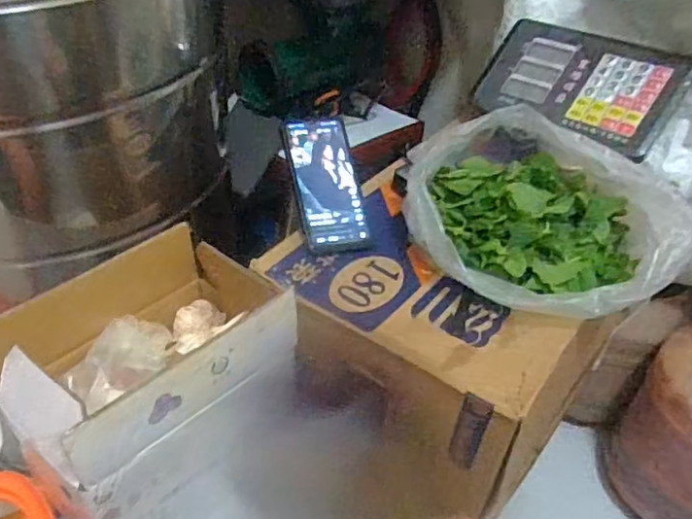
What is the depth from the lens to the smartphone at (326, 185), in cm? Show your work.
Edges: (310, 119), (341, 251)
Actual span across the view ~ 15.1 cm
Span in pixels = sqrt((341 - 310)**2 + (251 - 119)**2) = 136 px
Focal length ~ 610 px
Distance from the camera = focal length * actual span / span in pixels = 610 * 15.1 / 136 = 67.7 cm
